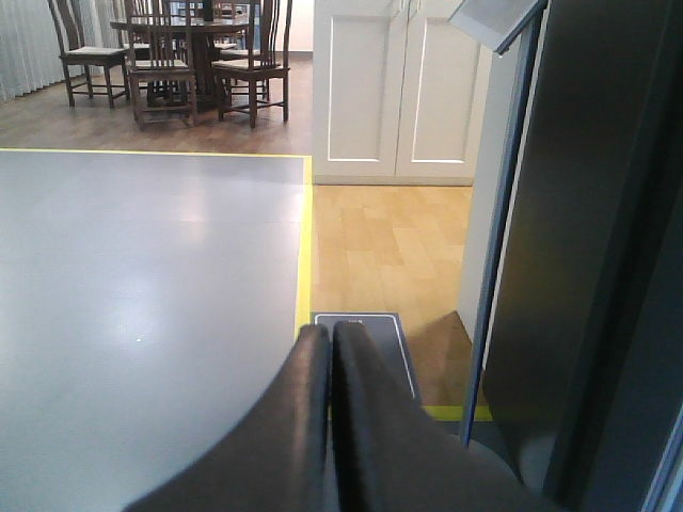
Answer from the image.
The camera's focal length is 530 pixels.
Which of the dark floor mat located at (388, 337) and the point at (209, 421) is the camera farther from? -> It would be the dark floor mat located at (388, 337).
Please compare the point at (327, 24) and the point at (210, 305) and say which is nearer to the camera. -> That's the point at (210, 305).
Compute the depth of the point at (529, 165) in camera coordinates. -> About 3.8 feet.
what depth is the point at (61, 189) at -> The point at (61, 189) sits about 9.2 feet away.
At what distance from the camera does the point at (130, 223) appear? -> It's 7.9 feet away.
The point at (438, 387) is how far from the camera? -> 4.9 feet, roughly.
